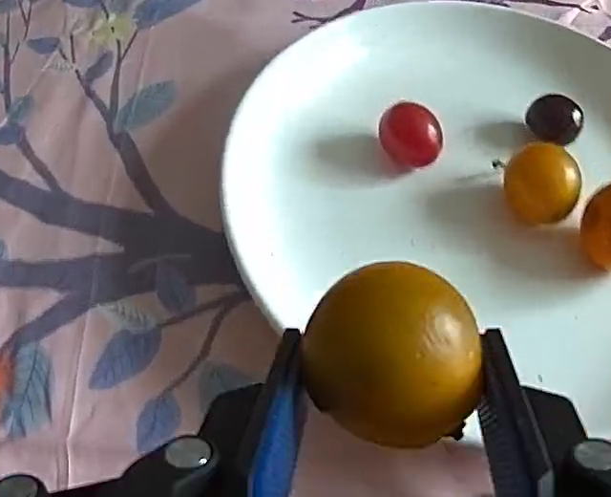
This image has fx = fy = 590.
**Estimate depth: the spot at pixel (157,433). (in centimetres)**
About 21.3 cm from the camera.

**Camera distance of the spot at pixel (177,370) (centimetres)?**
Around 22.8 cm.

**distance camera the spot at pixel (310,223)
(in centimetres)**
25.7 cm from the camera.

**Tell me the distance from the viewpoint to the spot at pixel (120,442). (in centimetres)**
About 21.0 cm from the camera.

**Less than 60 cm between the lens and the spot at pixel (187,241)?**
Yes

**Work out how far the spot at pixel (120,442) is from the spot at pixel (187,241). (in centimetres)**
Around 9.4 cm.

